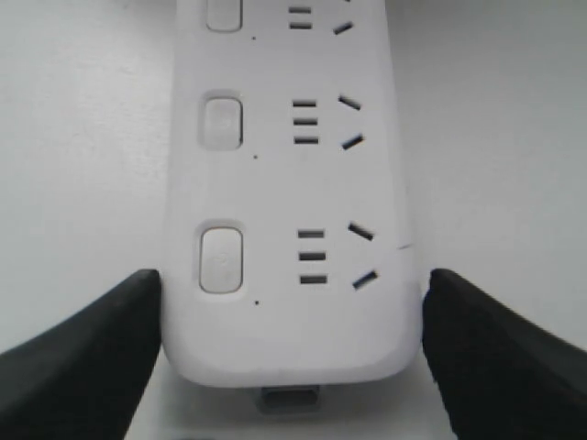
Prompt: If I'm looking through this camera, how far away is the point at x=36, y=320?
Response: It's about 14.4 cm away.

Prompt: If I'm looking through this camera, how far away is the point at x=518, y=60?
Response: It's about 19.0 cm away.

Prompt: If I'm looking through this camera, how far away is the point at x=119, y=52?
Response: It's about 17.8 cm away.

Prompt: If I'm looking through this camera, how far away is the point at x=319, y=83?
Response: It's about 14.8 cm away.

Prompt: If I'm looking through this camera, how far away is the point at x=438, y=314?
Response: It's about 11.4 cm away.

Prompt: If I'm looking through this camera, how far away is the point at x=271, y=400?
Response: It's about 13.7 cm away.

